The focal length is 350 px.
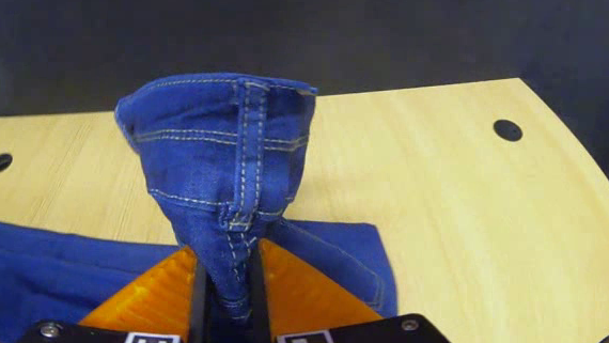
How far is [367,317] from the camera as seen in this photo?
0.302 feet

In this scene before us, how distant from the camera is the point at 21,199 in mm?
388

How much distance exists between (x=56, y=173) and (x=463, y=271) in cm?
57.3

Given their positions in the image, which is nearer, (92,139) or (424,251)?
(424,251)

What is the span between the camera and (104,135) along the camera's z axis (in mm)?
491

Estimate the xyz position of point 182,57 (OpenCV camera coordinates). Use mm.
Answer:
(-174, -184, 443)

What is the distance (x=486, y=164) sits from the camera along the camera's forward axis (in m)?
0.439

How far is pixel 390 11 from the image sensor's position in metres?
0.408

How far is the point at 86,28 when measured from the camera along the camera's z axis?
0.366m

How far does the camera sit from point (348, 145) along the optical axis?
0.480 metres

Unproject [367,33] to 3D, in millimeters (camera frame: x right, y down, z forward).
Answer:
(96, -211, 442)

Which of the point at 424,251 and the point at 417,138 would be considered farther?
the point at 417,138

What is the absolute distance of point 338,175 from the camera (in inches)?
17.60

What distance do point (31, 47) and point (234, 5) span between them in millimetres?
344

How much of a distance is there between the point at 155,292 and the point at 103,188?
0.396m

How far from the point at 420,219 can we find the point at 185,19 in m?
0.411

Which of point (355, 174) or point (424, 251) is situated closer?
point (424, 251)

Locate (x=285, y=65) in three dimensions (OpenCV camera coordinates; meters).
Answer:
(-0.024, -0.176, 0.485)

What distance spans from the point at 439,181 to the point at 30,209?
56.3 cm

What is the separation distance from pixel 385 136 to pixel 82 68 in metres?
0.484

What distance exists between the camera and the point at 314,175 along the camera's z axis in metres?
0.448
